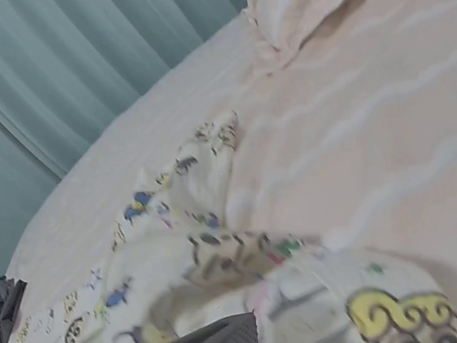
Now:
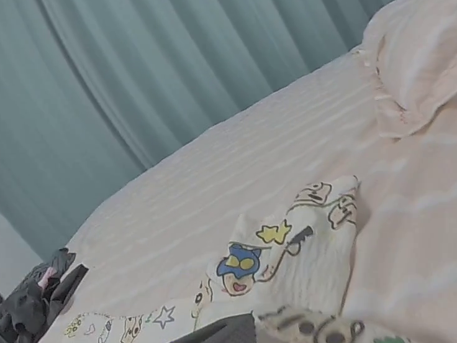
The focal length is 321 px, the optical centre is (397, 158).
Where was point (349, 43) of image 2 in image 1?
[237, 5]
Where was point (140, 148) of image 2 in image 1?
[50, 159]
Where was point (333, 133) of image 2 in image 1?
[220, 86]
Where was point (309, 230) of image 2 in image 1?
[194, 159]
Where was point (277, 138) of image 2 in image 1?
[174, 105]
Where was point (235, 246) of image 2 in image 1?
[138, 195]
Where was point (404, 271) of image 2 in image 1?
[270, 168]
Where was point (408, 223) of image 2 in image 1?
[275, 133]
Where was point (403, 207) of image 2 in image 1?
[272, 123]
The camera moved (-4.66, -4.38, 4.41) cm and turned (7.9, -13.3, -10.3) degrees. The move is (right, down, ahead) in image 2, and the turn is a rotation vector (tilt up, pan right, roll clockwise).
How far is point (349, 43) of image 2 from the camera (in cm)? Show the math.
Same point in image 1: (237, 5)
Lens distortion: too large to triangulate
Estimated depth ≈ 144.6 cm
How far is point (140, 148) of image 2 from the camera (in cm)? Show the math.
Same point in image 1: (50, 159)
Lens distortion: too large to triangulate
Estimated depth ≈ 139.5 cm
